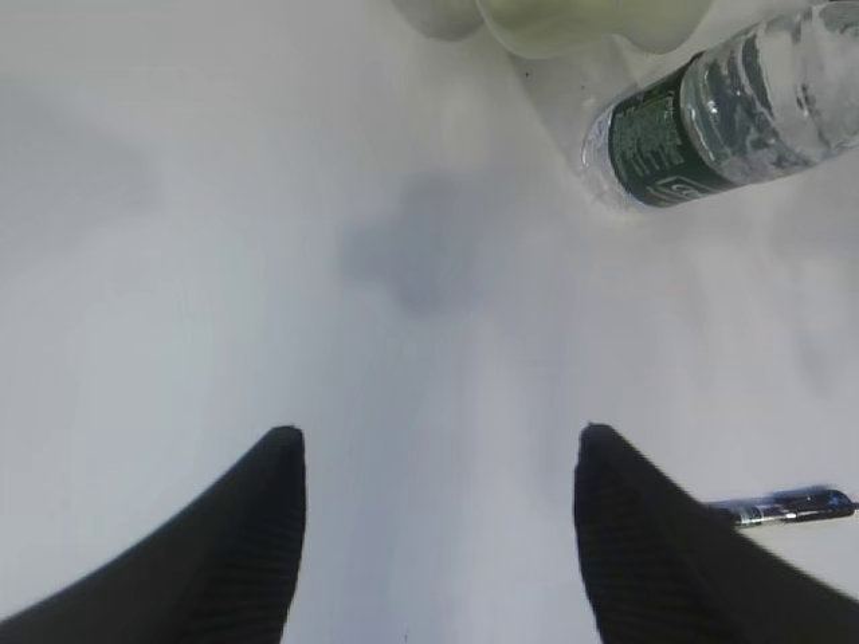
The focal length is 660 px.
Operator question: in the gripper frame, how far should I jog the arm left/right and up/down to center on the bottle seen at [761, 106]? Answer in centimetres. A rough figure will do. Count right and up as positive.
[12, 5]
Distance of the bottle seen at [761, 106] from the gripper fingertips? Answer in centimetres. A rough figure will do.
20
